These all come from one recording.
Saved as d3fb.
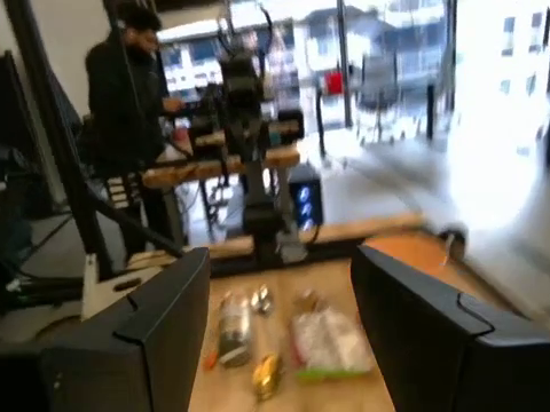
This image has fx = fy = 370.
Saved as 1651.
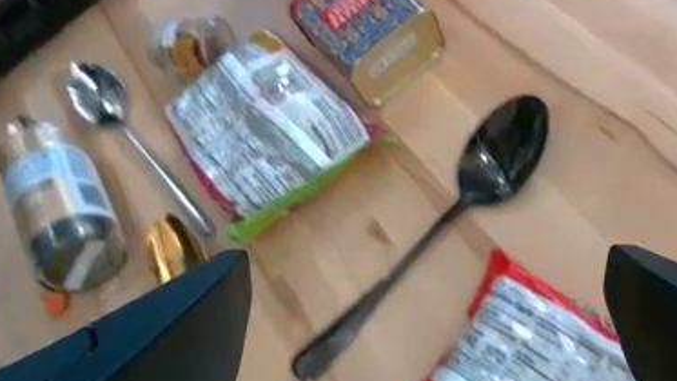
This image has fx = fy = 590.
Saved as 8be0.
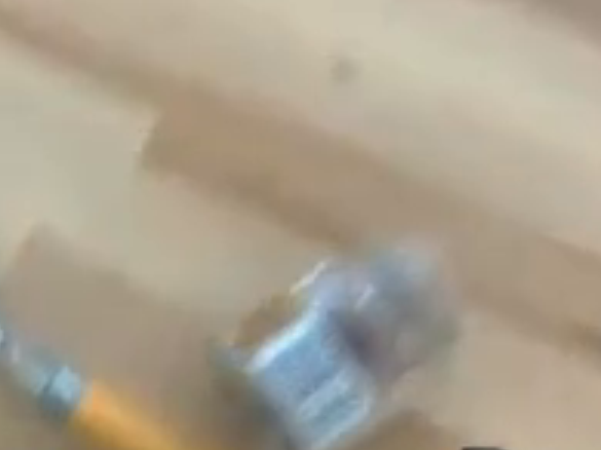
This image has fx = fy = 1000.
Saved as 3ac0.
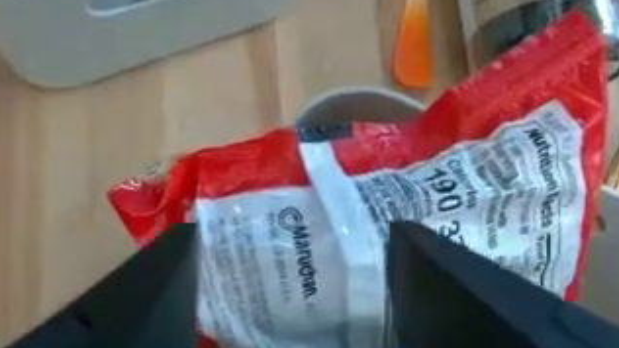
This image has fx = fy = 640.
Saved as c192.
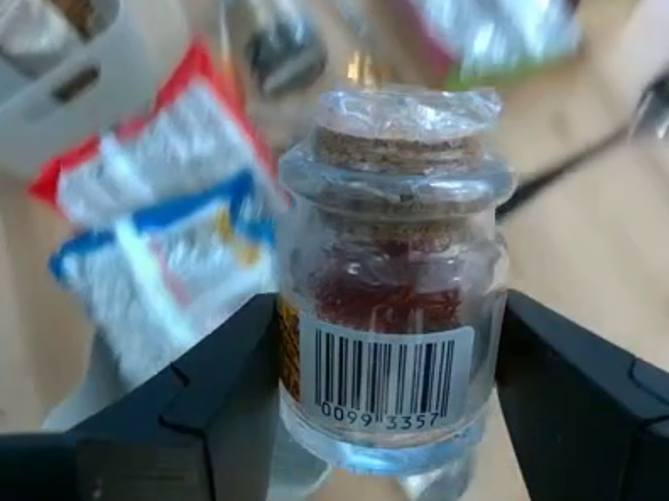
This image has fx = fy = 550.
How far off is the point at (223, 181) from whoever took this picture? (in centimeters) 28 cm
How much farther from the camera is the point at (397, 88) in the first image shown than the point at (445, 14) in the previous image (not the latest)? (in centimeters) 444 cm
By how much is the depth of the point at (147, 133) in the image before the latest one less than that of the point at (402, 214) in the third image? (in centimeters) 4 cm
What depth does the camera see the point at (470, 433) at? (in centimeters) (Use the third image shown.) 27 cm
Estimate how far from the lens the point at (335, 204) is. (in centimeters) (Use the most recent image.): 8 cm
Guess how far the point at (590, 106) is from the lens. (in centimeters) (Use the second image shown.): 33 cm
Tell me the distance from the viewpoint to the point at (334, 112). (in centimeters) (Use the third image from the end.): 28 cm
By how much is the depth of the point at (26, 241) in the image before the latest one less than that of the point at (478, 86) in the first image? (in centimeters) 446 cm
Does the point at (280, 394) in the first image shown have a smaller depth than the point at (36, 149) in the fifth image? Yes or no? no
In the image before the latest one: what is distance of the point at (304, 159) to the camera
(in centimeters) 14 cm
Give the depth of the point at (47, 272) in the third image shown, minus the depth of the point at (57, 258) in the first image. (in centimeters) -267 cm
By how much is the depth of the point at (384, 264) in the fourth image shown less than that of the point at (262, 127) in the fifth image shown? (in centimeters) 25 cm
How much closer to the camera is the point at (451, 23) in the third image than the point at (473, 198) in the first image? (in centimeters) 280 cm
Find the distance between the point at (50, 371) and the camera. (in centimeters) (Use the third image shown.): 27 cm
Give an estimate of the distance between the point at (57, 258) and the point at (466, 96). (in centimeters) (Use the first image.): 485 cm
